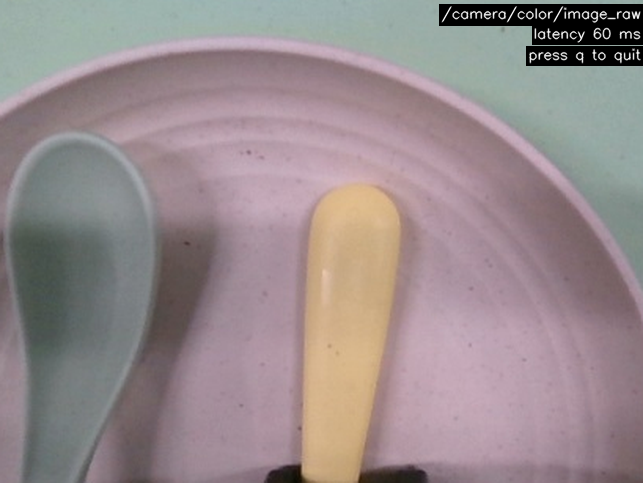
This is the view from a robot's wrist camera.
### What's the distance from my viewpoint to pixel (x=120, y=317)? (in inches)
5.8 in

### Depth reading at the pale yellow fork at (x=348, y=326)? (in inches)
5.7 in

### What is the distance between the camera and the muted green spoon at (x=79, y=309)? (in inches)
5.8 in

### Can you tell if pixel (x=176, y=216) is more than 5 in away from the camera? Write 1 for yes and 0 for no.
1

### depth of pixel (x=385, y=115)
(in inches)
5.6 in

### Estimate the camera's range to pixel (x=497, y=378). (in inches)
5.9 in

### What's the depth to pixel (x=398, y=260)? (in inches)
5.7 in

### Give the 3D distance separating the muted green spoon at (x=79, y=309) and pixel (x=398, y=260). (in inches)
3.0 in

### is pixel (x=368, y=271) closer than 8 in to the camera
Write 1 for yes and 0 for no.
1

